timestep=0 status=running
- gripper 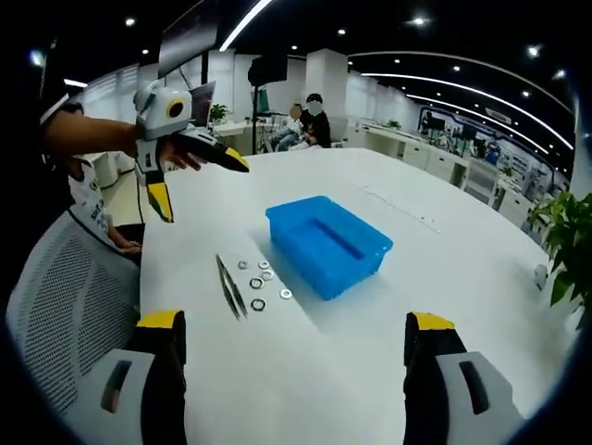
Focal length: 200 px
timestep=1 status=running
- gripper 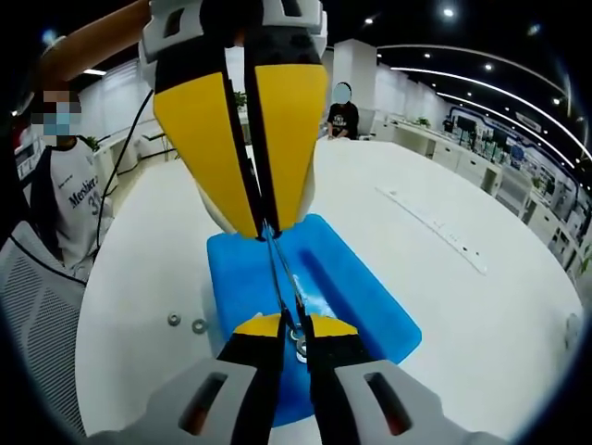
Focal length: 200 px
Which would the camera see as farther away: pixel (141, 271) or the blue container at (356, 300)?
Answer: Pixel (141, 271)
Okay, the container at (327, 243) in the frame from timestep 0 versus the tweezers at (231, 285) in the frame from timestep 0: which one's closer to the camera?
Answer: The tweezers
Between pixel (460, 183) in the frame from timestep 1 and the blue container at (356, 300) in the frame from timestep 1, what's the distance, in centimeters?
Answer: 73.3cm
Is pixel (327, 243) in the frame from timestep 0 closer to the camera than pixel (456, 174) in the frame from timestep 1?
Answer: Yep
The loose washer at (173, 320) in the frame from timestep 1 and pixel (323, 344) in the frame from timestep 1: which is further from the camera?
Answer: The loose washer at (173, 320) in the frame from timestep 1
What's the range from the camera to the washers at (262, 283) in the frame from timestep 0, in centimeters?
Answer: 25.1cm
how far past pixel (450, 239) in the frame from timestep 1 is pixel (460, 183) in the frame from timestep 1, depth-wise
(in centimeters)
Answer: 28.2cm
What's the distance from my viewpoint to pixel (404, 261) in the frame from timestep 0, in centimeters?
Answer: 29.5cm
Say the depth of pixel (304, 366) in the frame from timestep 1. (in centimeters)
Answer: 13.0cm
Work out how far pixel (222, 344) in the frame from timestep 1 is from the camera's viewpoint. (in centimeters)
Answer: 14.1cm
